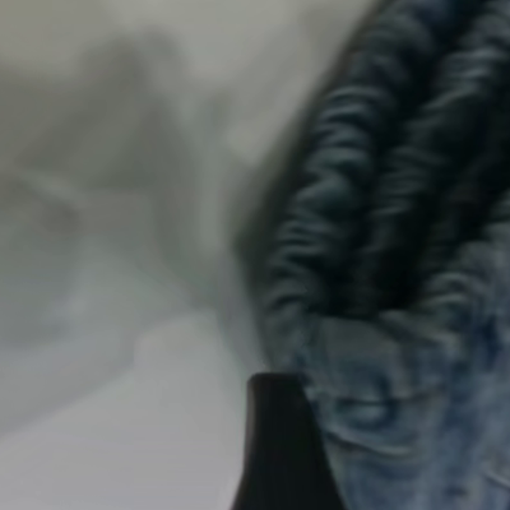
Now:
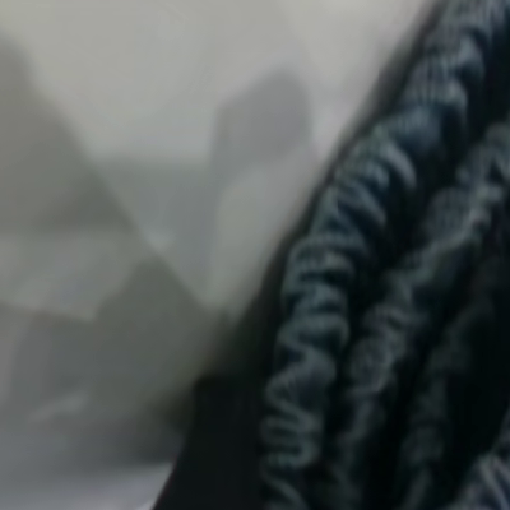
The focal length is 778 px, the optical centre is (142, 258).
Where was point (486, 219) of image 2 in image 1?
[491, 75]
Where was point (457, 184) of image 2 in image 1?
[462, 48]
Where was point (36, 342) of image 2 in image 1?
[121, 150]
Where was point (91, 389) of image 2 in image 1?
[162, 198]
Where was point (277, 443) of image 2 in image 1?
[310, 249]
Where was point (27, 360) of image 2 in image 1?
[115, 163]
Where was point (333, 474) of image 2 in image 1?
[352, 276]
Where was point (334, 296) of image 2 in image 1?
[357, 133]
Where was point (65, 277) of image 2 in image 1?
[142, 99]
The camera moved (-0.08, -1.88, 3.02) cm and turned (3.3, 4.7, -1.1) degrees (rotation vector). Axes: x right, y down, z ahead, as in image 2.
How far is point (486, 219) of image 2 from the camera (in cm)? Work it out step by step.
Same point in image 1: (491, 75)
Lens distortion: small
Corrected for the turn = (491, 75) rotated by (-3.3, -4.7, 1.1) degrees = (416, 133)
Parallax in y = 133 - 219 = -86 px
Pixels from centre = 133 - 258 = -125 px
Depth = (focal length × move down - pixels from centre × move ahead) / parallax = (778 × (-1.88) - (-125) × 3.02) / (-86) = (-1462.64 - (-377.5)) / (-86) = -1085.14 / (-86) = 12.6 cm
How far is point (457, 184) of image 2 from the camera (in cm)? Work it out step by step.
Same point in image 1: (462, 48)
Lens distortion: small
Corrected for the turn = (462, 48) rotated by (-3.3, -4.7, 1.1) degrees = (389, 106)
Parallax in y = 106 - 184 = -78 px
Pixels from centre = 106 - 258 = -152 px
Depth = (focal length × move down - pixels from centre × move ahead) / parallax = (778 × (-1.88) - (-152) × 3.02) / (-78) = (-1462.64 - (-459.04)) / (-78) = -1003.6 / (-78) = 12.9 cm
